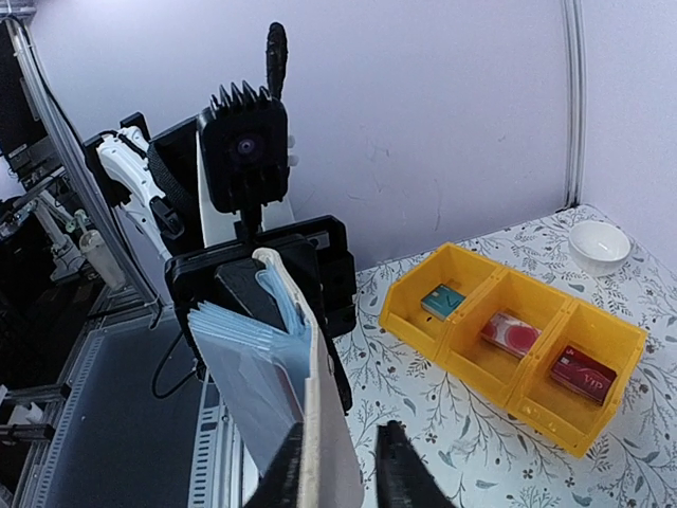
- Range to the spot at pixel 584,245?
- About 55.8 centimetres.
- Give an estimate of the distance between the spot at pixel 577,447 and the spot at pixel 584,245.
- About 39.0 centimetres.
- Can you estimate how far the spot at pixel 387,47 is from the spot at pixel 293,463?
- About 63.5 centimetres.
- Is the spot at pixel 293,463 or the spot at pixel 264,415 the nearer one?
- The spot at pixel 293,463.
